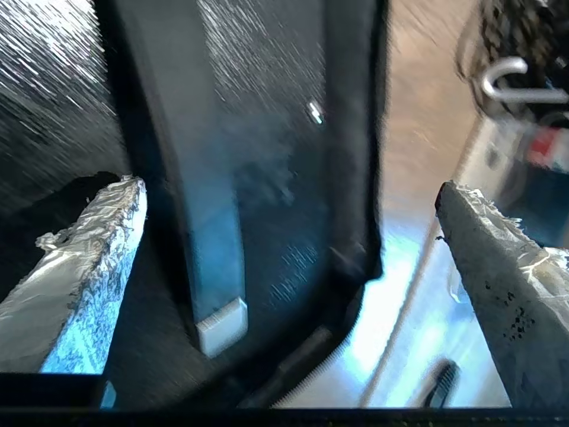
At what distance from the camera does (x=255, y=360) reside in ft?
0.729

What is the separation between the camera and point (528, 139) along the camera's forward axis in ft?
2.156

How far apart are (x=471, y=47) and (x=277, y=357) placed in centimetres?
52.9

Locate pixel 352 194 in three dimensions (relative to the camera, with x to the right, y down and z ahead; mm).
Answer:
(39, -12, 226)

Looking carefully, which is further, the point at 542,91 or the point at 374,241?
the point at 542,91

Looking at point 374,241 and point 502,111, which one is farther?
point 502,111

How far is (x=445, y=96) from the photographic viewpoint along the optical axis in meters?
0.552

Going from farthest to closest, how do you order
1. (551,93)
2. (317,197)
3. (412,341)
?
(412,341), (551,93), (317,197)

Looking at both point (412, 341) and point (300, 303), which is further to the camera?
point (412, 341)

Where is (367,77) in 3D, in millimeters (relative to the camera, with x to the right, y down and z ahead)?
(43, -71, 200)

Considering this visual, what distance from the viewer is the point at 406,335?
75.9 centimetres

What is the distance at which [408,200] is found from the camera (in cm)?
57.7

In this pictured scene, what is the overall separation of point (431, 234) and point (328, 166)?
1.702 ft

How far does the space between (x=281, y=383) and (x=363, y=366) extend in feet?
1.673

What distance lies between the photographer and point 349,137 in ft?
0.690

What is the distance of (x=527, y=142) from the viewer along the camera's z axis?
2.152 feet

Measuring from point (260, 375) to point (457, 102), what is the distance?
1.709ft

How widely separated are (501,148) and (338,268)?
61.0cm

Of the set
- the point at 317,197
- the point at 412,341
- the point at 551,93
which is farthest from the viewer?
the point at 412,341

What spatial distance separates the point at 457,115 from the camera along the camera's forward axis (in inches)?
23.45

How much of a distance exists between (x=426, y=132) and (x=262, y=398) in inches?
17.95

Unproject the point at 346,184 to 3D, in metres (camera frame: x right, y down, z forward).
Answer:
(0.035, -0.017, 0.222)

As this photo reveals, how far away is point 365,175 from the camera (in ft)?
0.735
